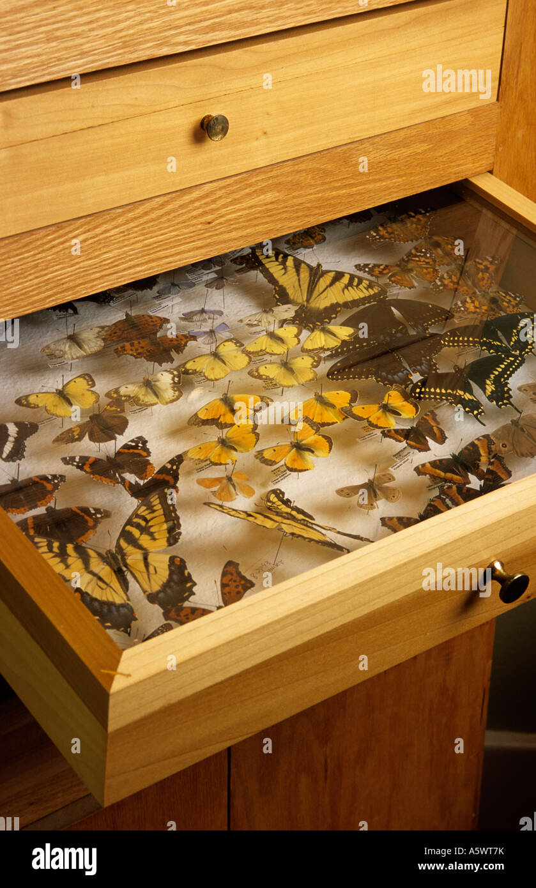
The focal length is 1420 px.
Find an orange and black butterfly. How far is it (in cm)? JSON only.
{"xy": [467, 464], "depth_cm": 86.8}
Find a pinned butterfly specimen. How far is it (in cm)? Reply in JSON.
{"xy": [126, 564], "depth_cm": 80.3}
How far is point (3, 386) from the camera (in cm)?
93.2
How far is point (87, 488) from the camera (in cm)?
85.1
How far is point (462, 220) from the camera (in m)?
1.089
